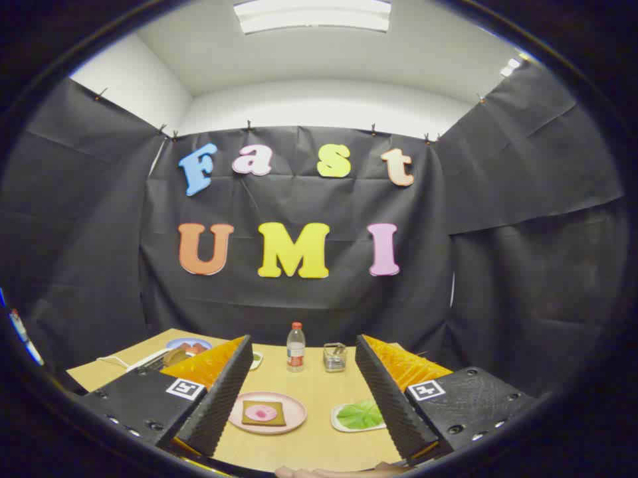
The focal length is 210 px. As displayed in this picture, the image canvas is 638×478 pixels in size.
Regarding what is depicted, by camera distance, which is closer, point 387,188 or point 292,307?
point 292,307

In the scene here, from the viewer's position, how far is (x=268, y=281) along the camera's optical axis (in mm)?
1046

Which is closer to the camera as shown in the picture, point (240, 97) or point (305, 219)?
point (305, 219)

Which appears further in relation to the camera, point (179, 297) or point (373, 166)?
point (373, 166)

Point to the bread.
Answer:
(263, 413)

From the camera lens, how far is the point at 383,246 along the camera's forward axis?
1.08 metres

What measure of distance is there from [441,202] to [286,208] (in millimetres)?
875

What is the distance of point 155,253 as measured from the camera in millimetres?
926

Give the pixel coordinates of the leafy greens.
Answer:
[359, 415]

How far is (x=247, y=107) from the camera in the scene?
1226 mm

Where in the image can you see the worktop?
(308,448)

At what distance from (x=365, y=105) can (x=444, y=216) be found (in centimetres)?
105.1

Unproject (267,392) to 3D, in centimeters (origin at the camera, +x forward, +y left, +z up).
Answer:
(45.1, 14.7, -51.5)

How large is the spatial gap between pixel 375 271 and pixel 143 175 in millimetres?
1497

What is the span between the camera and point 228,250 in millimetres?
1048

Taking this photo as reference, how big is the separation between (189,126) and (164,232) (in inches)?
39.28

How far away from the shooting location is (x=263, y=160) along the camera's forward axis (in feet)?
3.66

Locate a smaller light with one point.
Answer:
(512, 64)

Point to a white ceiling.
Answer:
(308, 53)

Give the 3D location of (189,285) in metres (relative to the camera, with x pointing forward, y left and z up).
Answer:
(0.972, 0.691, -0.281)

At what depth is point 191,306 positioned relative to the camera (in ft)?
3.11

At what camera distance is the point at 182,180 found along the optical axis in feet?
3.53
